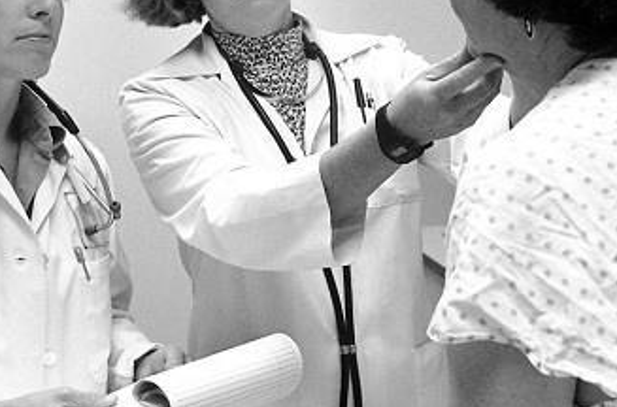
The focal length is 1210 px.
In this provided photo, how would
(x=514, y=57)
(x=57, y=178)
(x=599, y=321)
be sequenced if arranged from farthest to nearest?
1. (x=57, y=178)
2. (x=514, y=57)
3. (x=599, y=321)

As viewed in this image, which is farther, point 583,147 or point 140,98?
point 140,98

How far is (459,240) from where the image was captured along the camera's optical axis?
3.25ft

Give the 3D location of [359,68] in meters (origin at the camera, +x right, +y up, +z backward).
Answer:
(0.08, 0.22, -1.93)

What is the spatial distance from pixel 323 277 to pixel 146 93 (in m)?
0.38

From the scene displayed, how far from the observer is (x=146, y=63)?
2158 millimetres

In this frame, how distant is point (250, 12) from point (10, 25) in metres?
0.37

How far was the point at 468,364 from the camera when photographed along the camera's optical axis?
3.22 ft

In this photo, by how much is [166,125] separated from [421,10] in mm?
657

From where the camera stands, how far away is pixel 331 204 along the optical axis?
5.40 ft

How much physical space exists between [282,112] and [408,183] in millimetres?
227

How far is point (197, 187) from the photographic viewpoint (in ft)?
5.58

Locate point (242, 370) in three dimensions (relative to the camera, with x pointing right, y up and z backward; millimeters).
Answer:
(-84, -212, -1542)

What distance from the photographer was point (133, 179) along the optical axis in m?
2.21

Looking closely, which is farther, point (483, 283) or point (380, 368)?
point (380, 368)

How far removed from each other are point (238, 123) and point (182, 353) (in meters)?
0.36

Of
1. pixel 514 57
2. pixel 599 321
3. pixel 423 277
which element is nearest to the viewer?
pixel 599 321

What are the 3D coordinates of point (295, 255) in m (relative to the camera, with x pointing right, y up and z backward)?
(-0.02, -0.07, -1.65)

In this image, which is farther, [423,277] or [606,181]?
[423,277]

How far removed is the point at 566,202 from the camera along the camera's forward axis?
3.12 feet

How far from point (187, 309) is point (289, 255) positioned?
61 cm

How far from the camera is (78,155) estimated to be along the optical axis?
1.77m

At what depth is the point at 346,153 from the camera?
1609mm
